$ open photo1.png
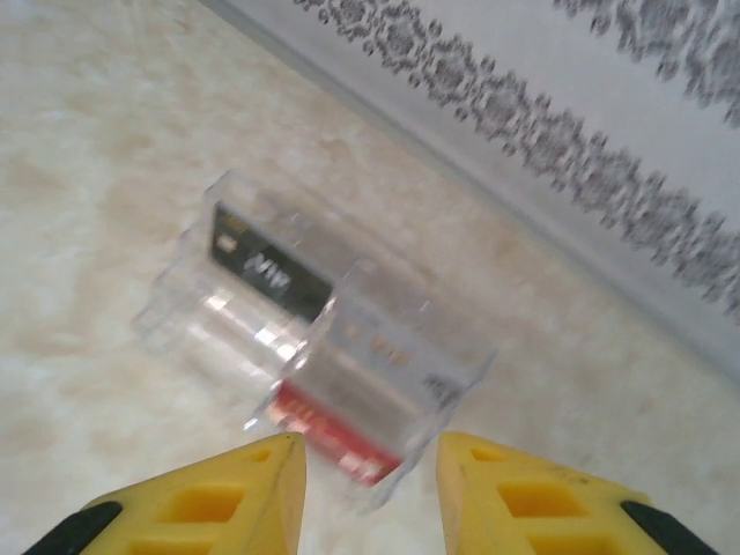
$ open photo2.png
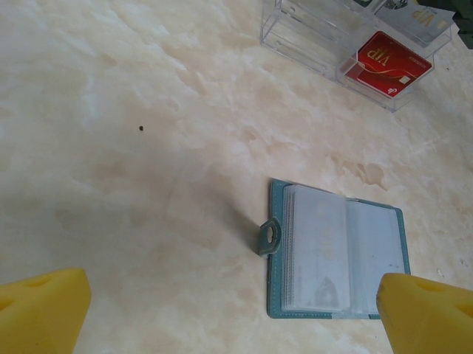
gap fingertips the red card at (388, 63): 31.4 centimetres
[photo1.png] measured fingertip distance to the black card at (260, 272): 21.3 centimetres
